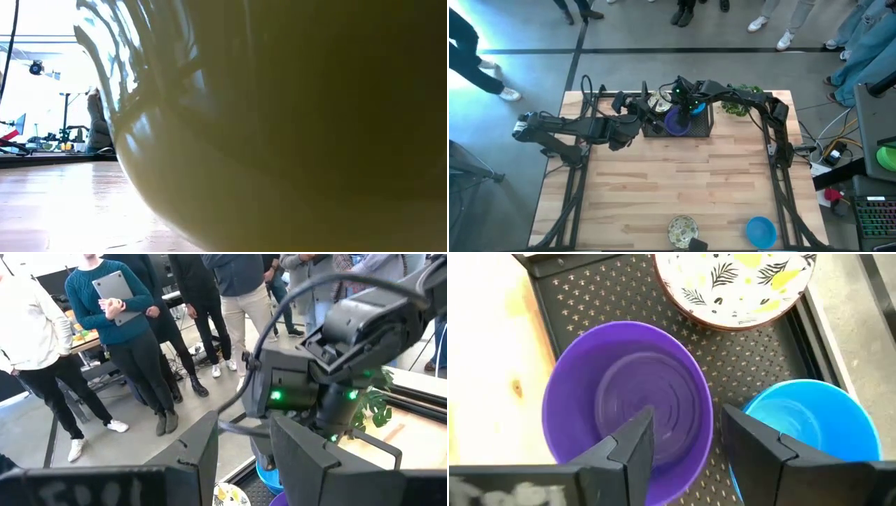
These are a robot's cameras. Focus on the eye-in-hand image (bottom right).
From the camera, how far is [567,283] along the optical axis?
223 mm

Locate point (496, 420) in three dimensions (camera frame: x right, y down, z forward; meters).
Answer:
(-0.164, 0.039, 0.210)

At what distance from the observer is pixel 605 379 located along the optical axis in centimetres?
20.7

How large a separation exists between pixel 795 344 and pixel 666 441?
164 mm

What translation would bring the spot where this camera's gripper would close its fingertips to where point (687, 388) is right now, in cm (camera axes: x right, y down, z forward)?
(0.4, -1.0, 9.5)

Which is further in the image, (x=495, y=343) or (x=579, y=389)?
(x=495, y=343)

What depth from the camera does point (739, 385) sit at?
22.8 centimetres

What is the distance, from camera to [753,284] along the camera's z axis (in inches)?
8.07

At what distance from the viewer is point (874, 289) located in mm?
1195

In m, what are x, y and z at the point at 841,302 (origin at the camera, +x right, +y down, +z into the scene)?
(0.885, -0.395, 1.171)

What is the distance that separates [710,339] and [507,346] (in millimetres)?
197

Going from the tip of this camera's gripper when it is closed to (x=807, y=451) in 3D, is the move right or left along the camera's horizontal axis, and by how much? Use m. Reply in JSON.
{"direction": "right", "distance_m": 0.028}

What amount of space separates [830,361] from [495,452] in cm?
32.9

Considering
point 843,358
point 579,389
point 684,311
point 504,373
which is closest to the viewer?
point 684,311

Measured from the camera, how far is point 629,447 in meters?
0.066

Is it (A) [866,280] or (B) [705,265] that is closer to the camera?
(B) [705,265]

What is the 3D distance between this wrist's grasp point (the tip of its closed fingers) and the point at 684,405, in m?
0.098

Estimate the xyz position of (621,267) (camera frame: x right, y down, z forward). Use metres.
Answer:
(-0.050, -0.112, 0.228)

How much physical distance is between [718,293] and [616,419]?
14.8cm

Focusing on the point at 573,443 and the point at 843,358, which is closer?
the point at 573,443

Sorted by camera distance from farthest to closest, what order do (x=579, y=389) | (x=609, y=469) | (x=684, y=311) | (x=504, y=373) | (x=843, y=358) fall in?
(x=843, y=358) > (x=504, y=373) > (x=579, y=389) > (x=684, y=311) > (x=609, y=469)

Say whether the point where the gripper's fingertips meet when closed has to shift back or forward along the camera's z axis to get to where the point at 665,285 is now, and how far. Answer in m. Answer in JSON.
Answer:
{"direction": "forward", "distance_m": 0.053}

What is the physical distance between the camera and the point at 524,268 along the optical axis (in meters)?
0.223

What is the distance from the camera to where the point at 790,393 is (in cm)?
19.8

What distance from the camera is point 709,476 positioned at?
0.219 metres

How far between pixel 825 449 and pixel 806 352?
0.094 metres

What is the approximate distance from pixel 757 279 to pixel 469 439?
0.300 m
